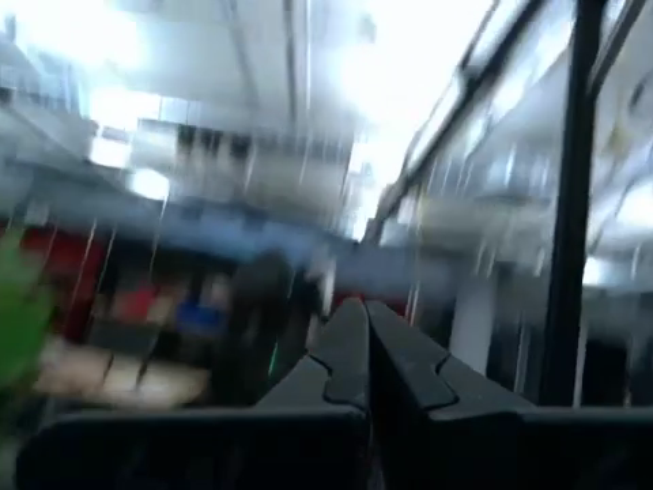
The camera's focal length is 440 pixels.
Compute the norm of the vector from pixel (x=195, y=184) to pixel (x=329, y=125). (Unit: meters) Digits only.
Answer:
1.403
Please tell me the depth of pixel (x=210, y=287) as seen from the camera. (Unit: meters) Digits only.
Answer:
3.645
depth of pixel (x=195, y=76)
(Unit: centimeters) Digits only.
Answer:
276.1
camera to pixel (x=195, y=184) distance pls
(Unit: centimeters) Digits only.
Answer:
368.5
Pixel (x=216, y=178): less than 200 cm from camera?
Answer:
no
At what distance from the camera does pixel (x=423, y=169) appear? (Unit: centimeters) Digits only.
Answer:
303.0
